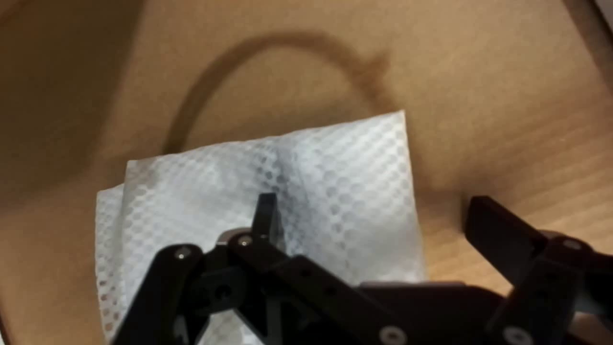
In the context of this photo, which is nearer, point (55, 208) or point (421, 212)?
point (421, 212)

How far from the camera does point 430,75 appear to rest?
166mm

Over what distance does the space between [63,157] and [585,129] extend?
291 millimetres

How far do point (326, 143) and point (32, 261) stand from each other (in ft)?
0.758

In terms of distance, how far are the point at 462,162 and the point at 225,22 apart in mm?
145

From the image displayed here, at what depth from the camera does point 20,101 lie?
0.241 metres

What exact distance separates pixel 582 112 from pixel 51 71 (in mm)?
301

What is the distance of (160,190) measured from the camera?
0.570 feet

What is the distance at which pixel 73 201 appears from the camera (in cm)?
22.9

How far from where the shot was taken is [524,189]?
6.20 inches

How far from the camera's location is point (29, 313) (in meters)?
0.245

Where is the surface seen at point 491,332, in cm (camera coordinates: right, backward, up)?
(3.7, -7.2, -3.2)

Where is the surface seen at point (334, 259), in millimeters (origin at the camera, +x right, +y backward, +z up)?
(11, -146, -36)

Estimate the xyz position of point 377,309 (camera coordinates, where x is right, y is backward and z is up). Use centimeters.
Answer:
(1.5, -7.6, -2.9)

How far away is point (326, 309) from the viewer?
3.10 inches

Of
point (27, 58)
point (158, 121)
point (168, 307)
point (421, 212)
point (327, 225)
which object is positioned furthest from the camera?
point (27, 58)

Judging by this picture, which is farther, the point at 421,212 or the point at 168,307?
the point at 421,212

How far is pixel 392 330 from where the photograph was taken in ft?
0.230

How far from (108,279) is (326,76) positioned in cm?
14.9

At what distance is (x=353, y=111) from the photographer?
175mm

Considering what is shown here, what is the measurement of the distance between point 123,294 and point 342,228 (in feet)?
0.359

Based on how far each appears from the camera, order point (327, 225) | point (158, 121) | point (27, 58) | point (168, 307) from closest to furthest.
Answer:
point (168, 307) → point (327, 225) → point (158, 121) → point (27, 58)

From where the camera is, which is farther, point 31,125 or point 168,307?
point 31,125
